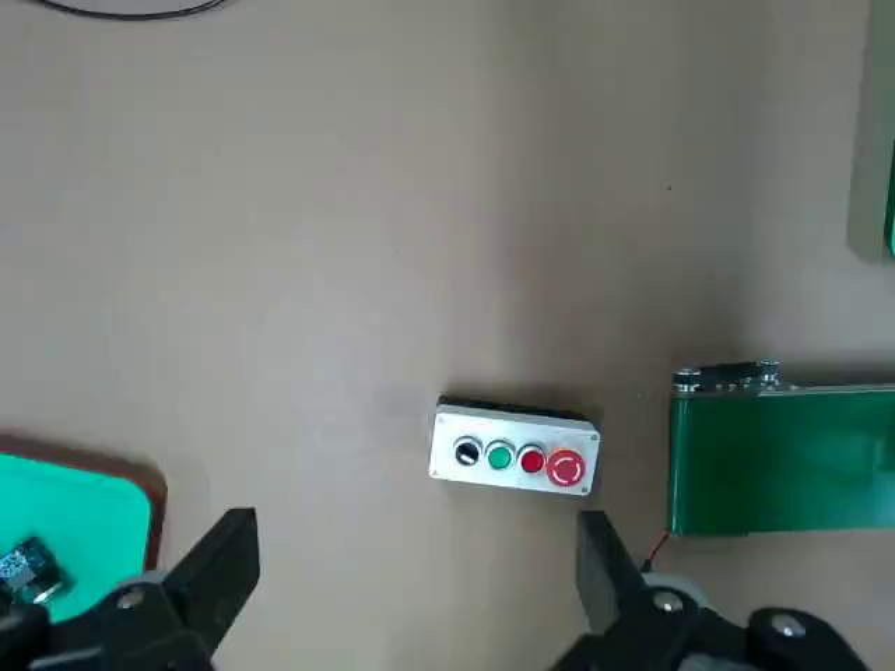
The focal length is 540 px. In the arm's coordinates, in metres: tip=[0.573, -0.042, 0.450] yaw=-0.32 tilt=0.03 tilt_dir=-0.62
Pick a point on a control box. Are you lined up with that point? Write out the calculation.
Control box: at (513, 457)
Where the gripper would land: (437, 333)
Offset right in the image ~ 0.076 m
Offset up in the image ~ -0.119 m
Image right, in the arm's axes = (cos(yaw), sin(yaw)) = (cos(-0.32), sin(-0.32)) = (0.949, -0.315)
Image up, in the arm's axes = (-sin(yaw), cos(yaw)) = (0.315, 0.949)
Move = offset right * image right + offset up * image up = 0.076 * (0.949, -0.315) + (-0.119) * (0.315, 0.949) = (0.035, -0.137) m
New position = tip + move = (0.573, -0.042) + (0.035, -0.137) = (0.608, -0.179) m
Distance to move = sqrt(0.035**2 + (-0.137)**2) = 0.141 m
Lined up (within 0.02 m)? 0.141 >= 0.02, so no
